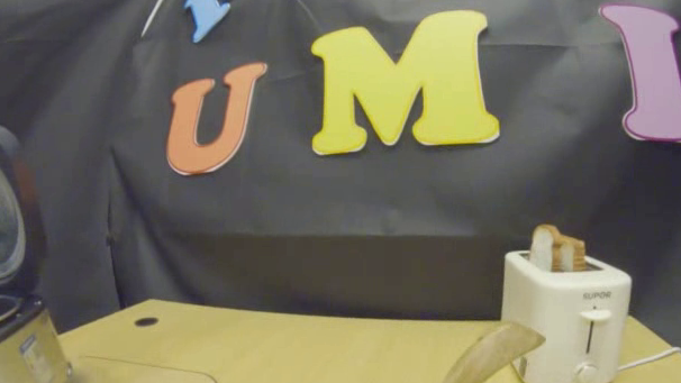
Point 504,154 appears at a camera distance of 55 centimetres.
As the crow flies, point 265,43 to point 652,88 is 83 centimetres.
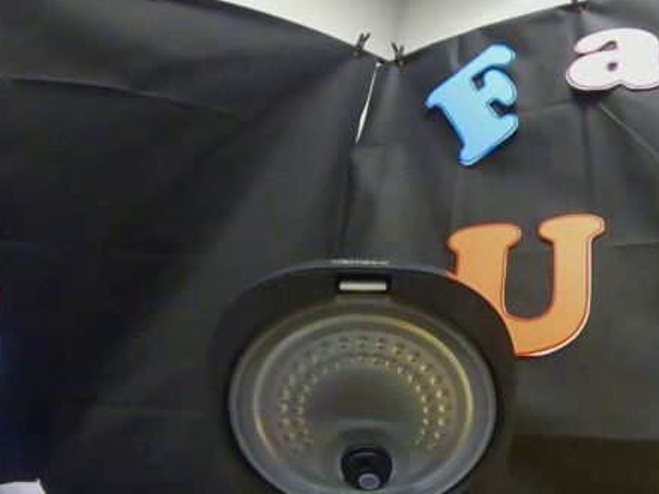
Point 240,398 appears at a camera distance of 31 centimetres.
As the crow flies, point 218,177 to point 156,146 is 16 centimetres.
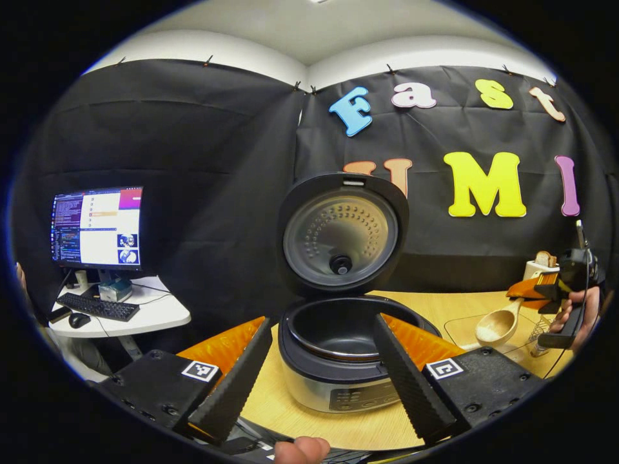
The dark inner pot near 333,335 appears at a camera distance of 34 centimetres.
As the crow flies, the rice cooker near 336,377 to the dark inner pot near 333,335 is 20 centimetres.
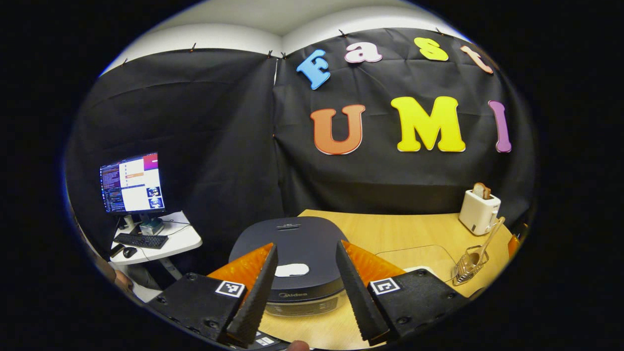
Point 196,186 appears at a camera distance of 72 centimetres.
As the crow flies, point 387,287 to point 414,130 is 68 centimetres.
